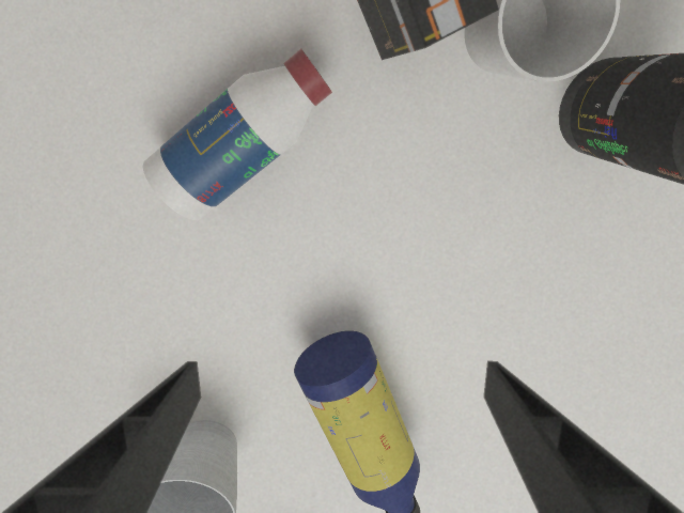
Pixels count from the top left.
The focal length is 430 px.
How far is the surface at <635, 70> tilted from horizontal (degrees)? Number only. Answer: 90
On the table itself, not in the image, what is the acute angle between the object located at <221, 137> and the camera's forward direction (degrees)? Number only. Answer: 57
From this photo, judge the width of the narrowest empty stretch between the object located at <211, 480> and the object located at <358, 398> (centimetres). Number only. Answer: 8
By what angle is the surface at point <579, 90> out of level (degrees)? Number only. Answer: 89
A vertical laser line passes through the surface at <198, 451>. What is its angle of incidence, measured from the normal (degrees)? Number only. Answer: 80
